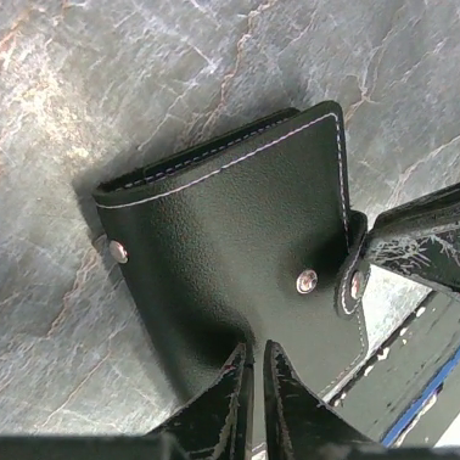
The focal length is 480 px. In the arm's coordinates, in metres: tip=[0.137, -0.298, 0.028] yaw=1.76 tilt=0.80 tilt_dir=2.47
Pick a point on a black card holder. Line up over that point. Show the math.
Black card holder: at (220, 225)
Where the gripper would land: (218, 331)
Offset right in the picture ≈ -0.009 m
Offset up in the picture ≈ 0.042 m
Picture right, in the arm's axes = (cos(yaw), sin(yaw)) = (cos(1.76), sin(1.76)) = (-0.188, 0.982)
Picture up, in the arm's axes = (-sin(yaw), cos(yaw)) = (-0.982, -0.188)
Move = offset right × picture right + offset up × picture up = -0.009 × (-0.188, 0.982) + 0.042 × (-0.982, -0.188) = (-0.040, -0.017) m
New position = tip + move = (0.137, -0.298) + (-0.040, -0.017) = (0.097, -0.315) m
Length of the move = √((-0.040)² + (-0.017)²) = 0.043 m
Lined up before moving (within 0.02 m)? 0.043 ≥ 0.02, so no
